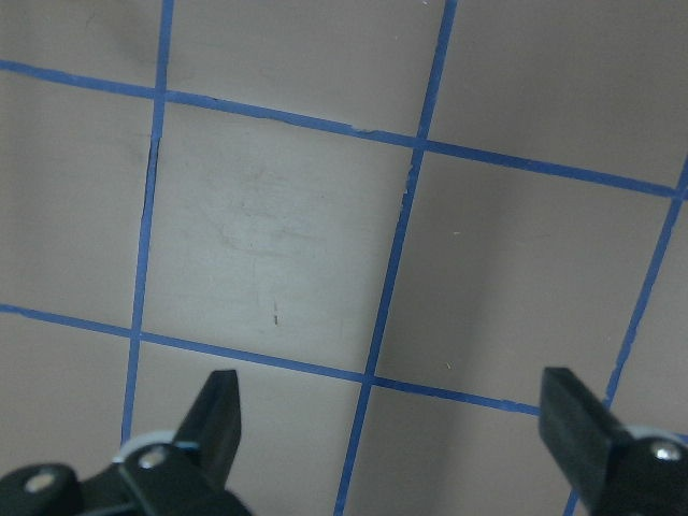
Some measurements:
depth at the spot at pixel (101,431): 53.4 centimeters
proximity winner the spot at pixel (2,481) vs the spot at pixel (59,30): The spot at pixel (2,481)
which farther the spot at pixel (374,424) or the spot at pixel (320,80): The spot at pixel (374,424)
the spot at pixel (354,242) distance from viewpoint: 47.4 centimeters
